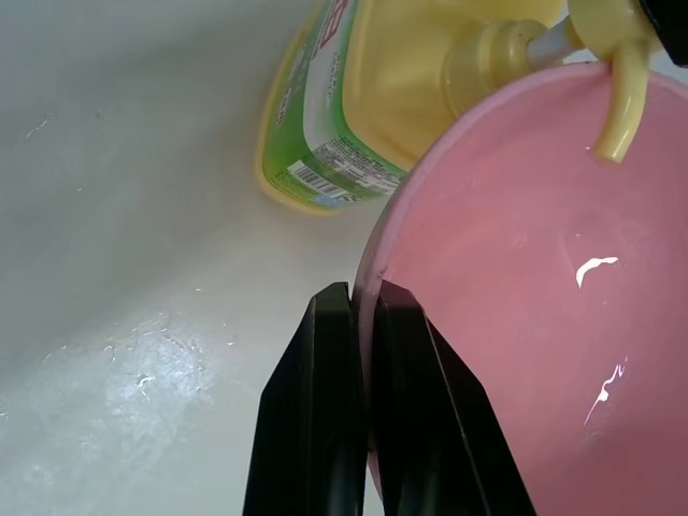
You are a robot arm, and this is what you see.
(1) the bowl at (x=516, y=270) further than 79 millimeters from cam
Answer in JSON.
Solution: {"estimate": true}
(2) Under 330 millimeters from the camera, the point at (x=559, y=234)? Answer in JSON.
Solution: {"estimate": true}
(3) So how far is the bowl at (x=516, y=270) from the point at (x=559, y=234), in mm? Answer in JSON.
Solution: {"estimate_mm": 19}
